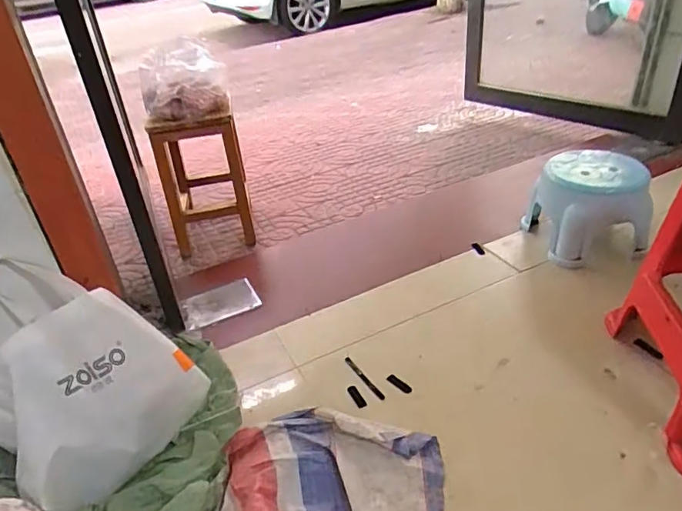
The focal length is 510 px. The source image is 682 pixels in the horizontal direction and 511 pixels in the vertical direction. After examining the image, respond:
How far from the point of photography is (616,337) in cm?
104.8

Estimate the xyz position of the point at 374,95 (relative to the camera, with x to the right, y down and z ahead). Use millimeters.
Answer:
(173, -824, 2650)

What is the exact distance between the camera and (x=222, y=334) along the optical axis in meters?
1.296

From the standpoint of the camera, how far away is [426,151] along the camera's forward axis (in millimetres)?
2059

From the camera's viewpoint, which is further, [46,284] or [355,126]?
[355,126]

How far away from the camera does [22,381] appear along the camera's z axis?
2.406 feet

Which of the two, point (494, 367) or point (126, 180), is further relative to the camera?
point (494, 367)

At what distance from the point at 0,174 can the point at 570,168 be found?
1.223 metres

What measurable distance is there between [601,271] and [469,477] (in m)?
0.673

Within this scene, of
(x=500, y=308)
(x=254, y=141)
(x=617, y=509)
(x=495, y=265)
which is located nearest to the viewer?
(x=617, y=509)

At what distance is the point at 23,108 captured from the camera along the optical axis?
68.3 cm

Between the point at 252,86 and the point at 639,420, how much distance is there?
7.165ft

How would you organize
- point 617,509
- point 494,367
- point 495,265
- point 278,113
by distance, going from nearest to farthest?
1. point 617,509
2. point 494,367
3. point 495,265
4. point 278,113

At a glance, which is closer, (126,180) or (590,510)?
(590,510)

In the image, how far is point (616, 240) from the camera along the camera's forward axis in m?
1.265

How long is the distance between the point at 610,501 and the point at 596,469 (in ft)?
0.179

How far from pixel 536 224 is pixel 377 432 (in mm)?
811

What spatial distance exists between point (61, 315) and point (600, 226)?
119.2cm

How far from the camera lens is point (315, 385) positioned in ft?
3.308

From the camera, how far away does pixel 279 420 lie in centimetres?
90.6

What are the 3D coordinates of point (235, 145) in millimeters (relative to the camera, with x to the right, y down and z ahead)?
(-254, -265, 1229)

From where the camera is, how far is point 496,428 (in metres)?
0.888

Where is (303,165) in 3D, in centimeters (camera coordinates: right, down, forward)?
(-13.8, -33.4, 189.4)
